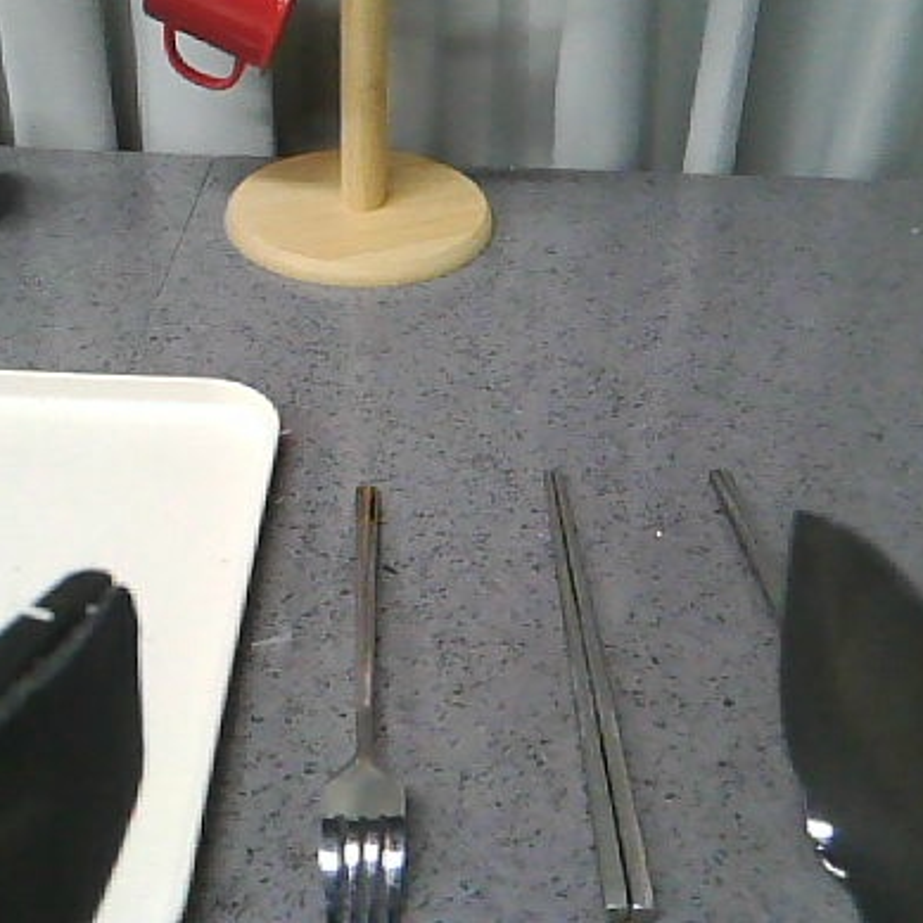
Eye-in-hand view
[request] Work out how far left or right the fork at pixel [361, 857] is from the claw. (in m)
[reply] left by 0.027
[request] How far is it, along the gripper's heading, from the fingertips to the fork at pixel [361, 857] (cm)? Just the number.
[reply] 15.5
